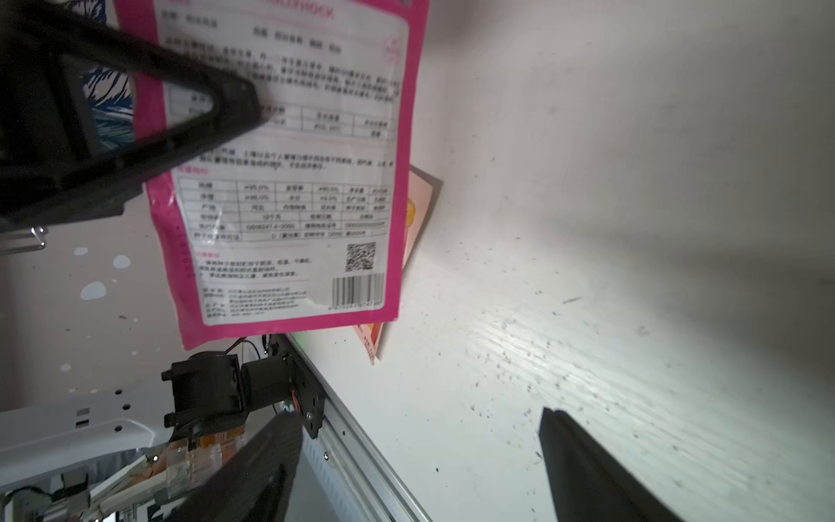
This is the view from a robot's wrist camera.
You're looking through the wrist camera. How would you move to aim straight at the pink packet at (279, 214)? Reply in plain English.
The move is 0.06m to the left and 0.05m up.
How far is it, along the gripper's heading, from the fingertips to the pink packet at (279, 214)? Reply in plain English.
Roughly 0.05m.
